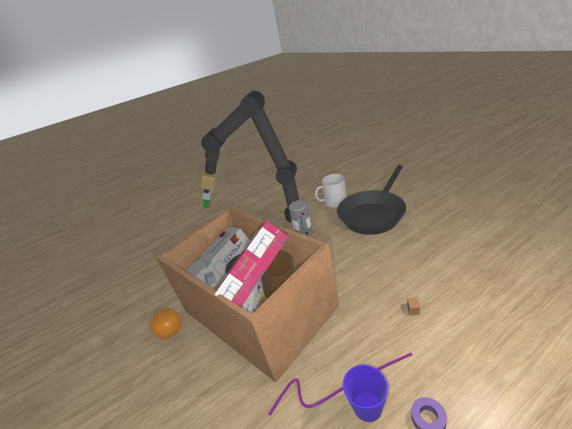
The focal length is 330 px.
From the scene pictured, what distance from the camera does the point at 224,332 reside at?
2.676 ft

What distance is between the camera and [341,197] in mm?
1271

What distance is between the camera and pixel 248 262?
0.73m

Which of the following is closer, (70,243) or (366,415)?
(366,415)

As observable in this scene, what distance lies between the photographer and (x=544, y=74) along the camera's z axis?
206.5 cm

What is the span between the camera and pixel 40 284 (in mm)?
1260

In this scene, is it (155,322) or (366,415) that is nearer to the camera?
(366,415)

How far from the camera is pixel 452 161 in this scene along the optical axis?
55.17 inches

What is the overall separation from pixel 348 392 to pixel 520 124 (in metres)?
1.57

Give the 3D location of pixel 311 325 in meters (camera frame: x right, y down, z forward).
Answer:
(0.063, 0.274, 0.803)

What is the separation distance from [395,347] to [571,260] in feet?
1.78

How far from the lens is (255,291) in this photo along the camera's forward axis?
2.690 ft

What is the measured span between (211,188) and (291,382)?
76.2cm

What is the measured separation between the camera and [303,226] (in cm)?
114.2

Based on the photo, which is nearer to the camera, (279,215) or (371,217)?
(371,217)

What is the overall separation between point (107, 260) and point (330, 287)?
3.129ft

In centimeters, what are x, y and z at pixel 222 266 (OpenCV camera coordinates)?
(-17.5, 14.4, 90.3)
